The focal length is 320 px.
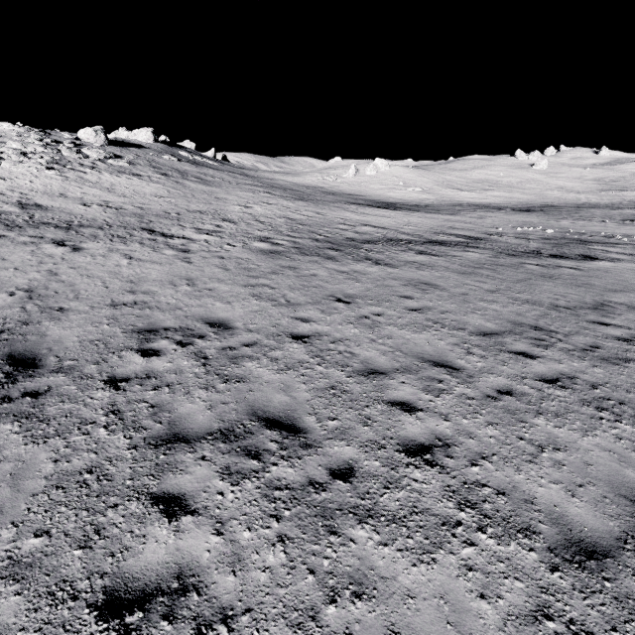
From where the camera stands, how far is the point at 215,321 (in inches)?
350

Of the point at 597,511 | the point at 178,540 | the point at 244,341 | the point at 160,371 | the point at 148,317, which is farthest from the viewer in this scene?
the point at 148,317

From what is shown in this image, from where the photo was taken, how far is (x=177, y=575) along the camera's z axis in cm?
346

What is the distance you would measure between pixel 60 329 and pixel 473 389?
32.9ft

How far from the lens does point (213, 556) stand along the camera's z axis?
365 centimetres

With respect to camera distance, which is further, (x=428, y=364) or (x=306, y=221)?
(x=306, y=221)

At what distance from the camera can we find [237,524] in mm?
3982

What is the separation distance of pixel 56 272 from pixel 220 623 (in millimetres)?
13160

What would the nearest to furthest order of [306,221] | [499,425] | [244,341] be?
1. [499,425]
2. [244,341]
3. [306,221]

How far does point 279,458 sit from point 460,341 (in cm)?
588

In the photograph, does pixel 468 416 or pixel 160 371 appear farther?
pixel 160 371

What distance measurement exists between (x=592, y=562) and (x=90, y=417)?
7478 millimetres

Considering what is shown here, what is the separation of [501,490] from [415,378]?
8.74 ft

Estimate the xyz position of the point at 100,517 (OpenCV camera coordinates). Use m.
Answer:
(-2.72, 2.51, 3.98)

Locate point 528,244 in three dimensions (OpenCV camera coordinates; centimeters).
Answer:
(1357, -469, 2044)

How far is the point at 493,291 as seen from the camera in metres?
12.1

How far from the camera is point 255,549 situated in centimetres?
374

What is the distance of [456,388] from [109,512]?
6.23m

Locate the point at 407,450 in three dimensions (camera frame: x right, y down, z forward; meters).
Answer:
(1.45, 2.16, 5.13)

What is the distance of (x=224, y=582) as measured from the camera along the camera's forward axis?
3.43m

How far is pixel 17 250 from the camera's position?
44.7ft

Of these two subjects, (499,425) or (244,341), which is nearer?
(499,425)

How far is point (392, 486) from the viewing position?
14.9ft
